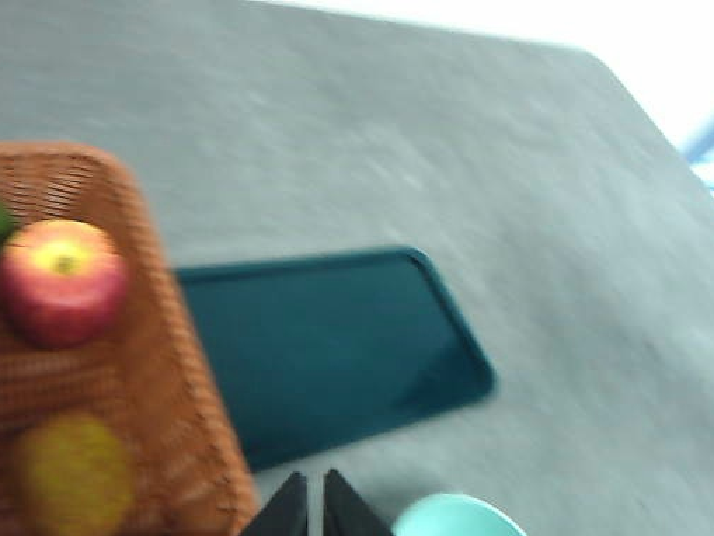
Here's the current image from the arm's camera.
Carrying the red apple to the wicker basket @ (171, 379) means a horizontal move to the right in the frame.
In this shot, the vertical image direction of the wicker basket @ (171, 379) with respect to the red apple is down.
Toward the red apple, the golden fruit must move in the image in this vertical direction: up.
